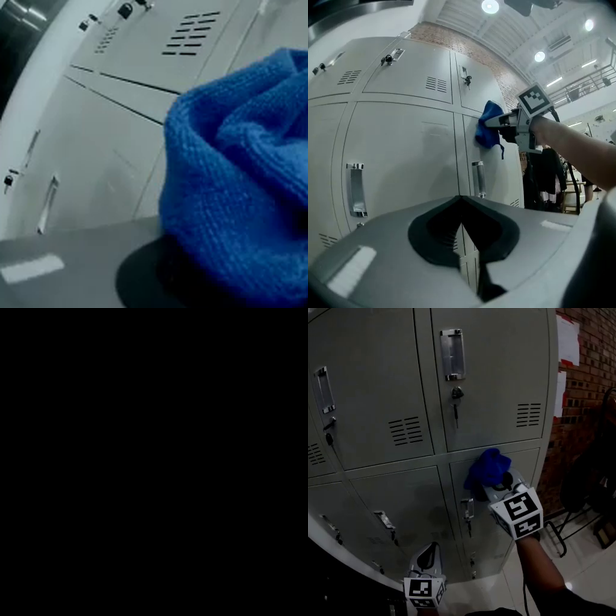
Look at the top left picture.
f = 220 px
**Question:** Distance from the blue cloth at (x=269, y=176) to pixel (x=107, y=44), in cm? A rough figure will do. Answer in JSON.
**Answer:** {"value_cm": 46}

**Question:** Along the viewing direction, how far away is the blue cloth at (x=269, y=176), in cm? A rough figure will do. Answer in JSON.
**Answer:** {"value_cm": 6}

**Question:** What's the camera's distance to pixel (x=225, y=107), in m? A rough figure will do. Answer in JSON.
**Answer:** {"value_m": 0.07}

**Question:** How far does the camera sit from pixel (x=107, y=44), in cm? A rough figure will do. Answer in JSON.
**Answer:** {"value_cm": 44}

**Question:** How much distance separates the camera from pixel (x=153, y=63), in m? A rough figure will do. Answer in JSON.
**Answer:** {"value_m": 0.26}

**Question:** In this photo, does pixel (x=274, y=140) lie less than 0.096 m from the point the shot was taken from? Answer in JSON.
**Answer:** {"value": true}

